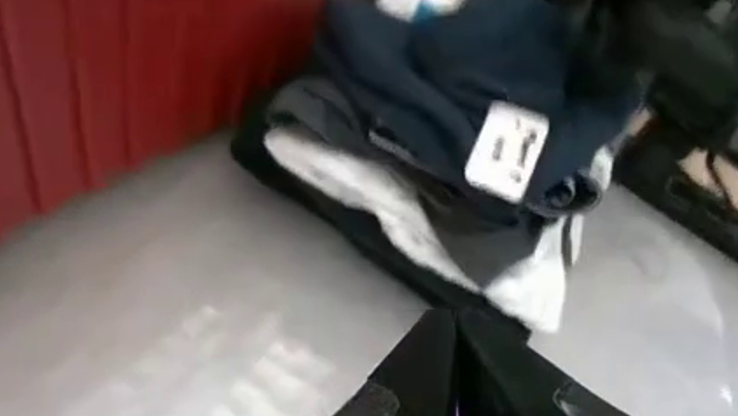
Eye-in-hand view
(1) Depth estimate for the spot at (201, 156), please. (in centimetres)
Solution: Maybe 46.7 centimetres.
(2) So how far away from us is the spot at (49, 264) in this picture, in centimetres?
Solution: 36.9 centimetres or so.
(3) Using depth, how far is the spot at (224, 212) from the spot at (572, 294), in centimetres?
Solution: Just about 30.5 centimetres.
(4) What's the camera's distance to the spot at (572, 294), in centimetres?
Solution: I'd say 49.2 centimetres.
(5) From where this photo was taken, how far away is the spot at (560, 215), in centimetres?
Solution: About 35.9 centimetres from the camera.
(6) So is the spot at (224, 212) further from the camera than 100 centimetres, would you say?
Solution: no
